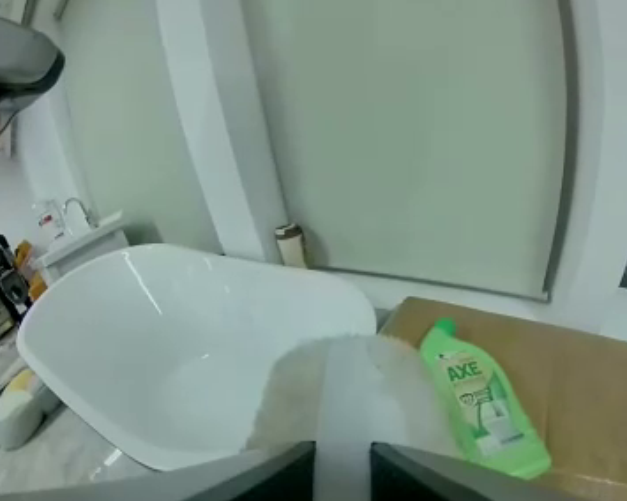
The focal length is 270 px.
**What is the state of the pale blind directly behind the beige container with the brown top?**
Pulled down

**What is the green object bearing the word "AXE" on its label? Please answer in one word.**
Bottle

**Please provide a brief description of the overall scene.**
The scene appears to be a bathroom or a bathroom display, with a large, glossy white basin-shaped fixture in front of pale blinds and white wall sections. A green bottle lies on a brown cardboard surface to the right, while a small white sink with a curved tap is visible on the left. Parts of the gripper appear along the bottom edge of the photo.

**How far is the spot at [159, 175] from where the picture was taken?**
1252 millimeters

